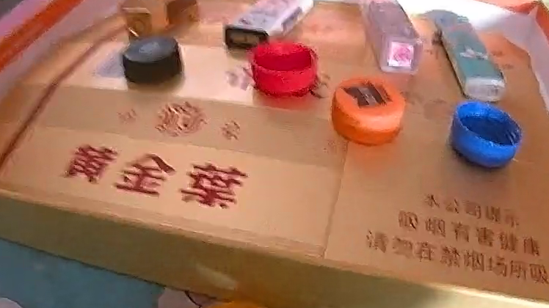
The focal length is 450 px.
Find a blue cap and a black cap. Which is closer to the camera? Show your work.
Blue cap: pixel (484, 134), depth ~ 16.4 cm
Black cap: pixel (154, 58), depth ~ 20.3 cm
Compare the depths: 16.4 < 20.3
Answer: blue cap
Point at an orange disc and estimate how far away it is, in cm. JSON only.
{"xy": [366, 104], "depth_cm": 16.8}
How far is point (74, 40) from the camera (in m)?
0.257
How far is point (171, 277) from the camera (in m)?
0.137
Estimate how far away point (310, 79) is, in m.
0.190
